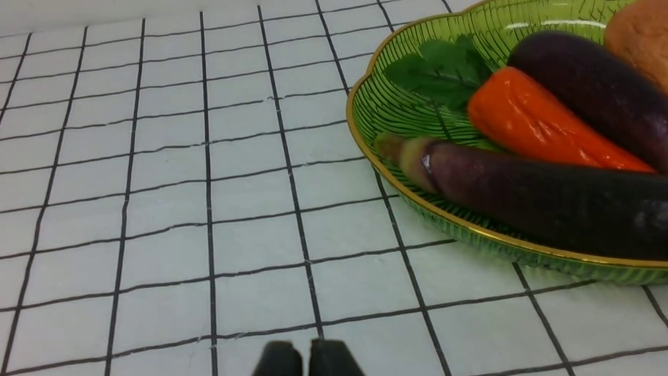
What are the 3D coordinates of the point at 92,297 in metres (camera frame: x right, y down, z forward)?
(-0.126, 0.057, 0.336)

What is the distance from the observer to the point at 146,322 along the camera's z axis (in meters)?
0.32

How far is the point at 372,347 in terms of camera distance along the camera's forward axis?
30.3 centimetres

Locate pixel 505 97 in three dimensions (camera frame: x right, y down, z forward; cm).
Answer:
(9.9, -5.2, 39.9)

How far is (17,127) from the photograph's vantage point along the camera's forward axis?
470 millimetres

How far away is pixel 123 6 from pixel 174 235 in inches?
12.03

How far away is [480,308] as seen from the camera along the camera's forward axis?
1.042ft

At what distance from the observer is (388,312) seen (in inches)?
12.53

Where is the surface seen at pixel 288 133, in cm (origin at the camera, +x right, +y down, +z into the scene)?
(-3.0, -3.7, 44.5)

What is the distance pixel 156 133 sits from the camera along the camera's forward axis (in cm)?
45.5

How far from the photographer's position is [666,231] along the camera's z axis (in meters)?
0.29

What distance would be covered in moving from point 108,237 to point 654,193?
279mm

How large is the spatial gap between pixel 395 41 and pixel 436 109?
0.05 meters

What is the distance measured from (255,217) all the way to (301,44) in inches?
8.29

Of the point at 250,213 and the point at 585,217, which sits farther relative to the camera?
the point at 250,213

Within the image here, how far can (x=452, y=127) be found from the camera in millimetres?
431

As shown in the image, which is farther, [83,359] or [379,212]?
[379,212]

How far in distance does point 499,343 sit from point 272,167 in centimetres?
18.2

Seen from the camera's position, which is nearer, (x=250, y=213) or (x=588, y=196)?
(x=588, y=196)

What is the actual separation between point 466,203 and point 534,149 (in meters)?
0.06

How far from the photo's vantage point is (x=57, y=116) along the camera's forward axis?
48.0 centimetres
